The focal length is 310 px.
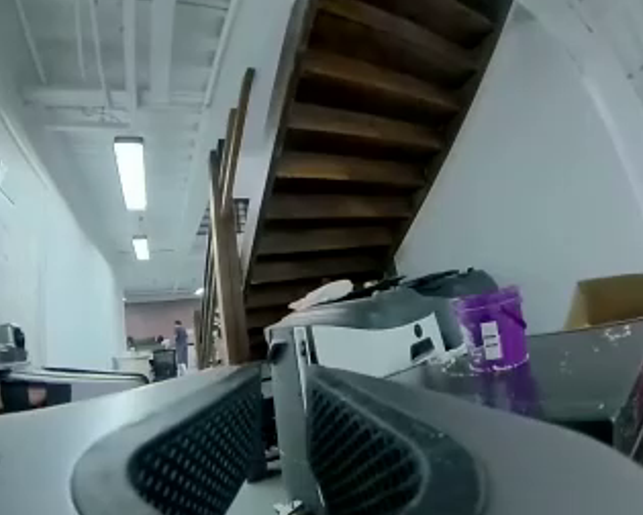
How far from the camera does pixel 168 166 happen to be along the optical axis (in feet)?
8.432

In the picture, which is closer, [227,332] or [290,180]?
[290,180]

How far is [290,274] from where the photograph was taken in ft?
7.196

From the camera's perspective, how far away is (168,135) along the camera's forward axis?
216.5 cm

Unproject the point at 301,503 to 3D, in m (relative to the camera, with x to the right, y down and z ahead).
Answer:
(-0.065, 1.057, 1.158)

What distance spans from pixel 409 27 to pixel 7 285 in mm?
2433

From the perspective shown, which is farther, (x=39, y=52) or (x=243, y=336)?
(x=243, y=336)

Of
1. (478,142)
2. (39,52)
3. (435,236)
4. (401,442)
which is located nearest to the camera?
(401,442)

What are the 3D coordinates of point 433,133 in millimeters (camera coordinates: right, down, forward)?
(763, -806, 1913)

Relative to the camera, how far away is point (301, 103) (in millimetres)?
1418

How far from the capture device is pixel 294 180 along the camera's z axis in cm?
166.4

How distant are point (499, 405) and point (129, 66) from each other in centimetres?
184.1

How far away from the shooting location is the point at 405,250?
2400 mm

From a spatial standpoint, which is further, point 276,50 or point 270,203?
point 270,203

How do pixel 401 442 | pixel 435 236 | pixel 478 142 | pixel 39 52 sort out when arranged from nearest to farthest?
pixel 401 442, pixel 39 52, pixel 478 142, pixel 435 236

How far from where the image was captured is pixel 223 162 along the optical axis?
77.98 inches

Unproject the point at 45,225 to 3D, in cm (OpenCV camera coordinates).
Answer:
(-186.5, -16.9, 162.1)

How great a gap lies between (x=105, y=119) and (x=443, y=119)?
7.230 ft

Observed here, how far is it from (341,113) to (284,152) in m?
0.374

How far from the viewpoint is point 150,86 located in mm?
1385

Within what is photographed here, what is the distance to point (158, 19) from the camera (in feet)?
3.327

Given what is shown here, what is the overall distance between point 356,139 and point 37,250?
207.8 cm

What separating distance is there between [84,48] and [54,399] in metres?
1.861
